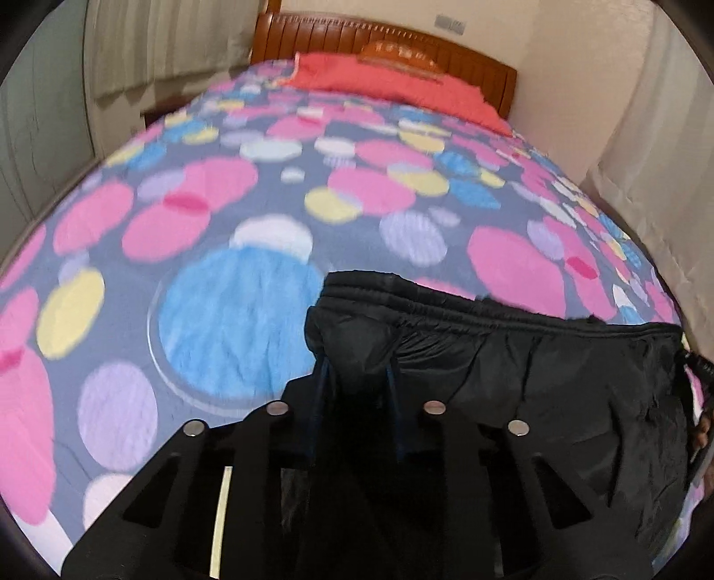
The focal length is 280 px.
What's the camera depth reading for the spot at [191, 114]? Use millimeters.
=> 500 mm
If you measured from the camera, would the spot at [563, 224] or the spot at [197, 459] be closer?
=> the spot at [197, 459]
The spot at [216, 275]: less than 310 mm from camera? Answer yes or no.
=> yes
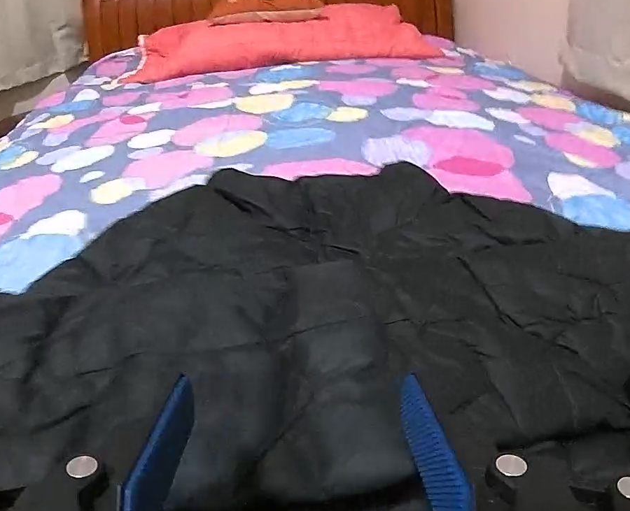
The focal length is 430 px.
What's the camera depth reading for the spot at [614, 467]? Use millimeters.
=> 144 mm
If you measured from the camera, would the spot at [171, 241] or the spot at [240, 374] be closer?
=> the spot at [240, 374]
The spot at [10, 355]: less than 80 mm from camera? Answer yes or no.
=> no
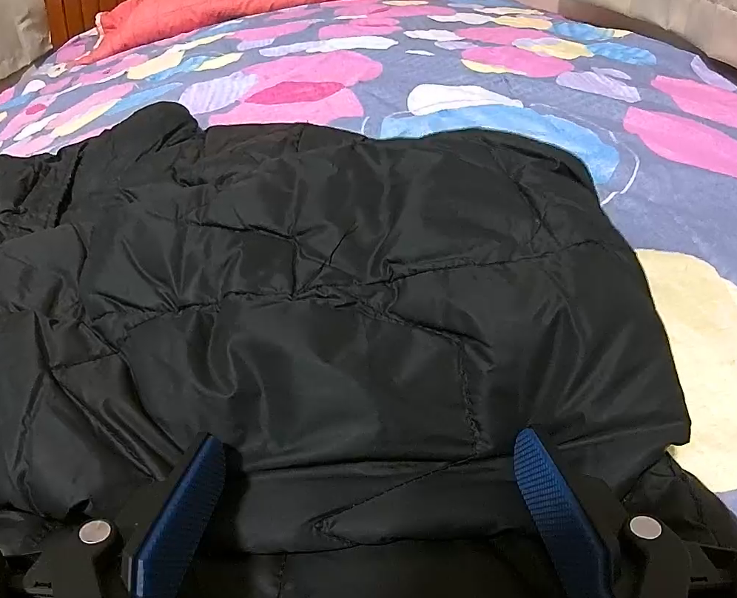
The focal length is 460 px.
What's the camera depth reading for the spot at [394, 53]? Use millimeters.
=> 426 mm
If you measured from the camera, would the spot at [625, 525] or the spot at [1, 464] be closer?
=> the spot at [625, 525]
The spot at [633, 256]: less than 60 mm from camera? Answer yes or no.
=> no
